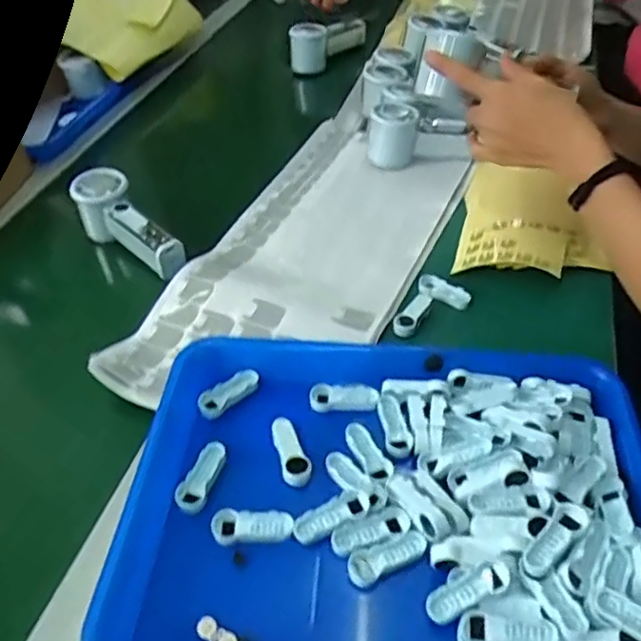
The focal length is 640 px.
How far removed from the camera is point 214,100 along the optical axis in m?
1.129

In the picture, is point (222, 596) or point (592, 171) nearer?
point (222, 596)

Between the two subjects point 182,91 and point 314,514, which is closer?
point 314,514

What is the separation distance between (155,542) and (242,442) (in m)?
0.091

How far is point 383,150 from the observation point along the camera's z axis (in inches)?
28.42

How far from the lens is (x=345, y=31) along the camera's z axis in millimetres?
944

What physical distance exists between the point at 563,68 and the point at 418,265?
0.227m

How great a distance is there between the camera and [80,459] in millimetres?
807

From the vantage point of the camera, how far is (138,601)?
1.207 ft

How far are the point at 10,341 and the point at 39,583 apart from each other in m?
0.284

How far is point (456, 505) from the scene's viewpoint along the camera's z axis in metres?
0.405

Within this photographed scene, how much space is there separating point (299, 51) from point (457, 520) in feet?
2.439

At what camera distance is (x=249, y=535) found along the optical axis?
1.318 feet

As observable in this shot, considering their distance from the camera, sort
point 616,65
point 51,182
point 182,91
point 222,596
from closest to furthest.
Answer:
point 222,596 < point 51,182 < point 616,65 < point 182,91

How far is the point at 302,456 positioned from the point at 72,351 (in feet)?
1.664

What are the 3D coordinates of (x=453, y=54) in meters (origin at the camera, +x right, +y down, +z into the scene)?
(0.117, -0.235, 0.568)

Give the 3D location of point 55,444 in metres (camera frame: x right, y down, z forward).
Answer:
(-0.326, 0.153, 0.790)

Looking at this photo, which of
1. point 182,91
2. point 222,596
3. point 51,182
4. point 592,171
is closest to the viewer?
point 222,596

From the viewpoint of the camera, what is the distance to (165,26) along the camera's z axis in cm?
91.9

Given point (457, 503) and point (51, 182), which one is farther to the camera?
point (51, 182)

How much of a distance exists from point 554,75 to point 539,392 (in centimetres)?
31.7

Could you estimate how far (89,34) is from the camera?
34.50 inches

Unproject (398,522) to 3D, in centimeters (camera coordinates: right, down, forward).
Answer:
(5.0, 13.0, 41.2)
